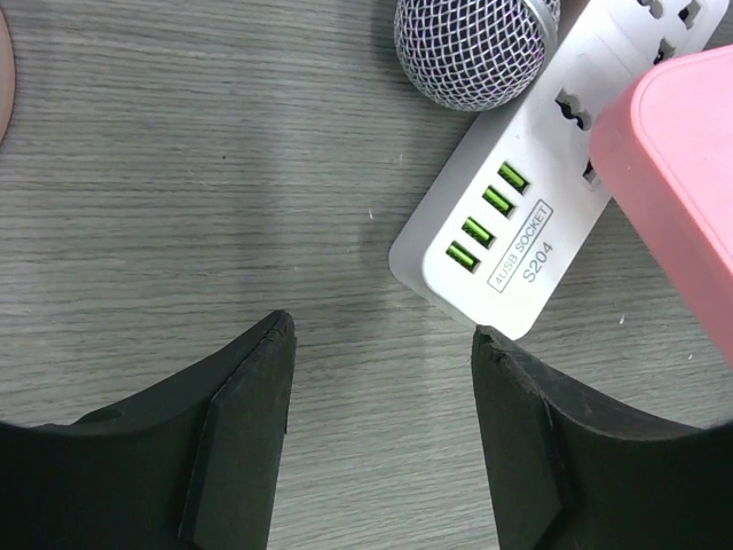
**Question:** How far is the spot at (496,199) from me, looking through this camera?
**Answer:** 163mm.

**Question:** How far is the spot at (69,207) located from the spot at (71,241)?
**Answer:** They're about 10mm apart.

**Question:** Measure the straight-line distance from the spot at (665,114) to the spot at (567,204).
**Answer:** About 55mm.

**Question:** How far does the camera sit from the spot at (71,241)?
**Answer:** The camera is 154mm from the spot at (71,241).

**Question:** What's the as-the-crow-flies distance from the spot at (110,309) to the spot at (496,199)?
**Answer:** Close to 129mm.

**Question:** which one closer to camera, the spot at (669,250) or the spot at (567,204)?
**Answer:** The closer one is the spot at (669,250).

